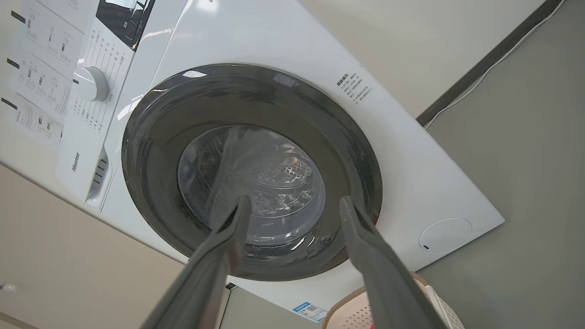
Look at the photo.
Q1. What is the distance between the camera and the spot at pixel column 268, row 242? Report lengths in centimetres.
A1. 49.2 cm

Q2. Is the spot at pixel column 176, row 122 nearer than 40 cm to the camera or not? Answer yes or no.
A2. Yes

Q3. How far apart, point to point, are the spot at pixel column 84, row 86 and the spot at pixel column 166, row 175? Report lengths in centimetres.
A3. 18.2 cm

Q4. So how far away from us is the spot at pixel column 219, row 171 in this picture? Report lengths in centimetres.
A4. 42.9 cm

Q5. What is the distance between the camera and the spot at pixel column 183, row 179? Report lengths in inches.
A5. 16.7 in

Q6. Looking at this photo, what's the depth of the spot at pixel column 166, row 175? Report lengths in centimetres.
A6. 40.4 cm

